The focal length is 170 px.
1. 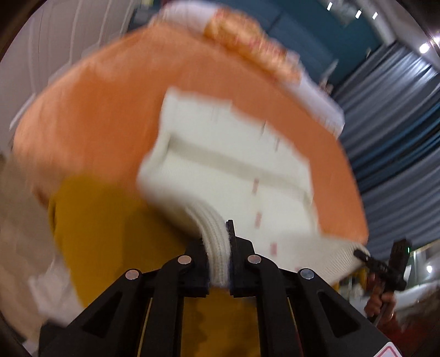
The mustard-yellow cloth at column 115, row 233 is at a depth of twenty-one centimetres.
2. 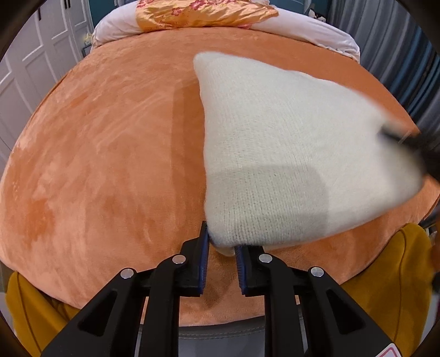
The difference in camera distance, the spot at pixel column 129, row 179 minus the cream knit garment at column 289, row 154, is five centimetres.
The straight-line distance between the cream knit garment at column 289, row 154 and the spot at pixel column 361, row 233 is fifteen centimetres.
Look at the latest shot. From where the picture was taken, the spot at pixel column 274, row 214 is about ten centimetres away.
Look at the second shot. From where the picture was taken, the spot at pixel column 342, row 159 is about twelve centimetres away.
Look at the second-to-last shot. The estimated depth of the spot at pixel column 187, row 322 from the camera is twenty-one centimetres.
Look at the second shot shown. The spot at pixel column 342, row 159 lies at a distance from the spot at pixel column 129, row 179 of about twenty-one centimetres.
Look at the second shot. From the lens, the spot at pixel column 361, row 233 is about fifteen centimetres away.
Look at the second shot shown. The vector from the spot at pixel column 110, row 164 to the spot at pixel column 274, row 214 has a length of nineteen centimetres.
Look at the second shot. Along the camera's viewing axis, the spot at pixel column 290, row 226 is ten centimetres out.
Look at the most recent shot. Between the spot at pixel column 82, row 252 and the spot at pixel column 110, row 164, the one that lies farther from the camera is the spot at pixel column 110, row 164.
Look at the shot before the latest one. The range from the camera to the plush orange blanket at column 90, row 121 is twenty-five centimetres.
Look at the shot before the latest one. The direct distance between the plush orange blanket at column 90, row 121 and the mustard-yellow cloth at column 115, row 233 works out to twenty-three centimetres.
